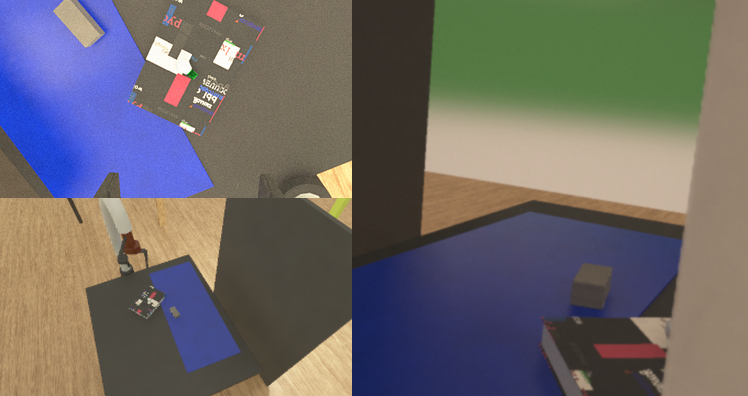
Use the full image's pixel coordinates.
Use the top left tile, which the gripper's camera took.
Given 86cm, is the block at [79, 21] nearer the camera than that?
yes
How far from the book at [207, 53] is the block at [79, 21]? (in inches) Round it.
~7in
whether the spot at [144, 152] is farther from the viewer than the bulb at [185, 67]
yes
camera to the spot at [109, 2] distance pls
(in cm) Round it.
~42cm
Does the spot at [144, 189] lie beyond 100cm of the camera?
no
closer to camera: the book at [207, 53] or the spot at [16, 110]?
the book at [207, 53]
